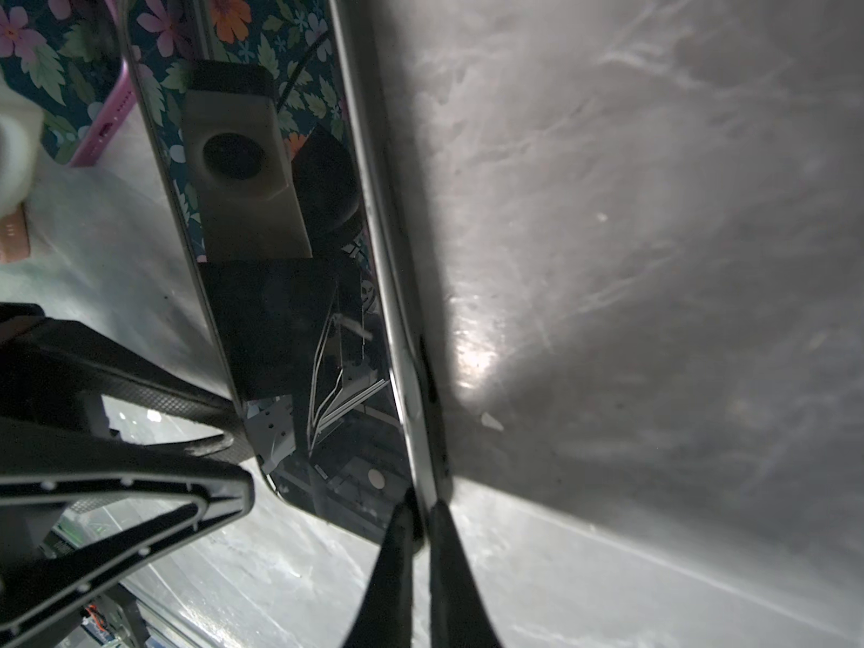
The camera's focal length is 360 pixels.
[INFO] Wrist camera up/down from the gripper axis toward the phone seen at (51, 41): up
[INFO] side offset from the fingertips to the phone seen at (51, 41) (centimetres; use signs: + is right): -11.2
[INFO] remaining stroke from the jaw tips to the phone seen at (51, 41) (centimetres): 7.6
